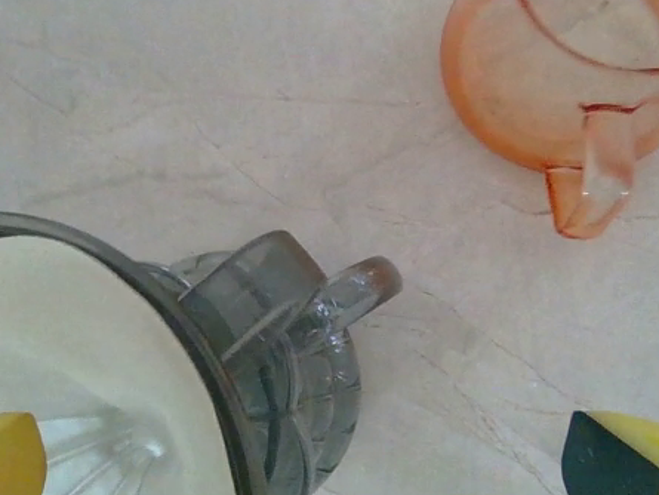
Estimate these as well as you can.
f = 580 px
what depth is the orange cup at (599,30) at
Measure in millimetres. About 256 mm.
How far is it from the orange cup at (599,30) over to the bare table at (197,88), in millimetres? Somewhere around 184 mm.
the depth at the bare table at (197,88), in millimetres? It's 276 mm away.
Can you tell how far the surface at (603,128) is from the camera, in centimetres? Around 18.5 cm.
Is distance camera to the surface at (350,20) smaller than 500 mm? yes
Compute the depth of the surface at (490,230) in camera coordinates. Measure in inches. Close to 10.0 in.
